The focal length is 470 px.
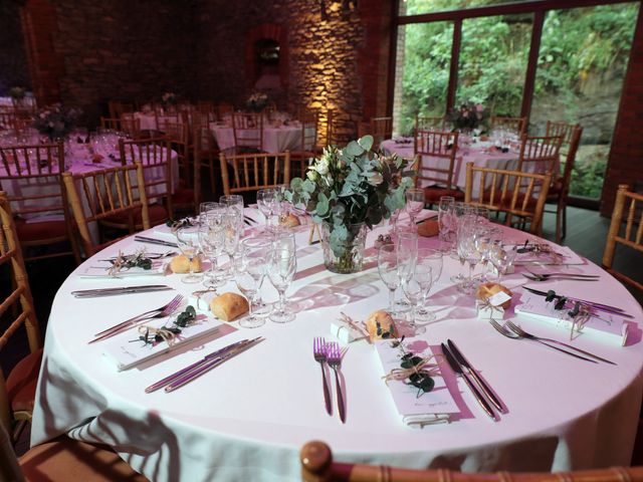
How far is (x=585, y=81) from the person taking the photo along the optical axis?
559 centimetres

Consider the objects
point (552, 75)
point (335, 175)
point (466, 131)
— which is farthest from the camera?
point (552, 75)

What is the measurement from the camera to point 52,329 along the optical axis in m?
1.21

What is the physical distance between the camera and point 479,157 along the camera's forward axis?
4078 mm

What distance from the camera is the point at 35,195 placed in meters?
3.04

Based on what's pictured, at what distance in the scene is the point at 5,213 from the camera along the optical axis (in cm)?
161

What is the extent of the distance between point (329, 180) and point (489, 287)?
589 millimetres

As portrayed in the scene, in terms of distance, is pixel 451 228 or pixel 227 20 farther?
pixel 227 20

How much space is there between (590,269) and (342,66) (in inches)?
264

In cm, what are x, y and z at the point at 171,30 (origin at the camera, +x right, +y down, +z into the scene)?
(-311, -436, 970)

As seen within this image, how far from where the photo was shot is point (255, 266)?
1293 mm

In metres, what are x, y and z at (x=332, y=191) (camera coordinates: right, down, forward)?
(0.03, -0.16, 1.49)

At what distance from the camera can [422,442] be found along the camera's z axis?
33.7 inches

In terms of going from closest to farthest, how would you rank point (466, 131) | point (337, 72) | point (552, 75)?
point (466, 131) → point (552, 75) → point (337, 72)

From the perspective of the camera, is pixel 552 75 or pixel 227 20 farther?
pixel 227 20

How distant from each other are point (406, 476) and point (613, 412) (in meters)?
0.68

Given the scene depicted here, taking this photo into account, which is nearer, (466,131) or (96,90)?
(466,131)

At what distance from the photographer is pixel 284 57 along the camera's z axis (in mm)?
8516

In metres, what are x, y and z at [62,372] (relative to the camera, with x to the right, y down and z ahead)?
(-0.62, 0.31, 1.12)

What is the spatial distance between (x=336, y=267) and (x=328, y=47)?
697 cm

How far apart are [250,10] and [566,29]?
5669mm

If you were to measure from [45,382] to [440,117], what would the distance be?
5927 mm

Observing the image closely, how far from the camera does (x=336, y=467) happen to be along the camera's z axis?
0.54m
